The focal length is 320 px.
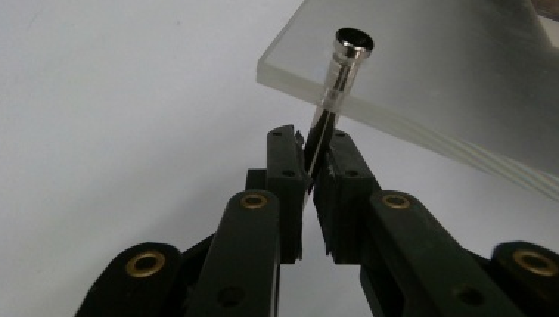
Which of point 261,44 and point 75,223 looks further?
point 261,44

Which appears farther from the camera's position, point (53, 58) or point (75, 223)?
point (53, 58)

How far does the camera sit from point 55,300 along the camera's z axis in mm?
119

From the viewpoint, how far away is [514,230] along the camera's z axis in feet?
0.497

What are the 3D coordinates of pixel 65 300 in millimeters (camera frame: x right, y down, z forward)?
(-79, 53, 119)

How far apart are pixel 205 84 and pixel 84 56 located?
6.6cm

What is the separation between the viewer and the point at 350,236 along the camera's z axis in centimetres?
7.8

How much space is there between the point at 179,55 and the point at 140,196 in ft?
0.269

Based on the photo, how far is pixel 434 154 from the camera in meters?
0.165

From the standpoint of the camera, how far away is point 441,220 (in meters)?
0.149

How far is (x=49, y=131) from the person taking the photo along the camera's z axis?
5.82 inches

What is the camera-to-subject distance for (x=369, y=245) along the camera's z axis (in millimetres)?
74

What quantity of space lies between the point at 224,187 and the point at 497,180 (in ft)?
0.455

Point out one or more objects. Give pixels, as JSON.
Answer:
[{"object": "post", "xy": [338, 80]}, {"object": "clear plate", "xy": [444, 87]}]

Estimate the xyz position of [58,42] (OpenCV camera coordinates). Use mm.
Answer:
(-119, -63, 170)

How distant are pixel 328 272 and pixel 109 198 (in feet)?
0.322

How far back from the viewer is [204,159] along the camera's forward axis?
0.492ft

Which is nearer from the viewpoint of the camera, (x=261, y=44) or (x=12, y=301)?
(x=12, y=301)
